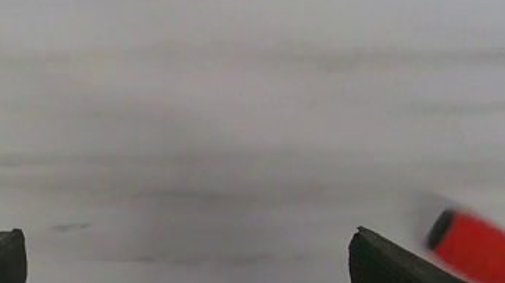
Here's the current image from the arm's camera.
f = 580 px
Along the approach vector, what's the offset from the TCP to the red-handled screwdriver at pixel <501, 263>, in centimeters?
Roughly 2.2 centimeters ahead of the tips.
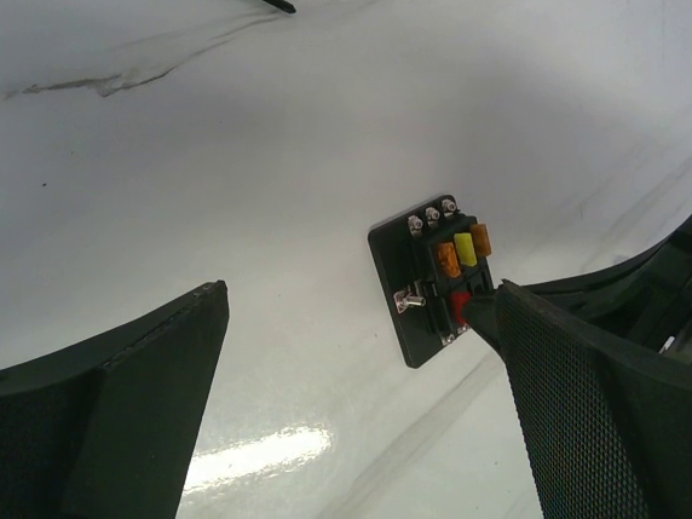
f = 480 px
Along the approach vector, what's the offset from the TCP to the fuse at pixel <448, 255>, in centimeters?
Roughly 7.7 centimeters ahead of the tips.
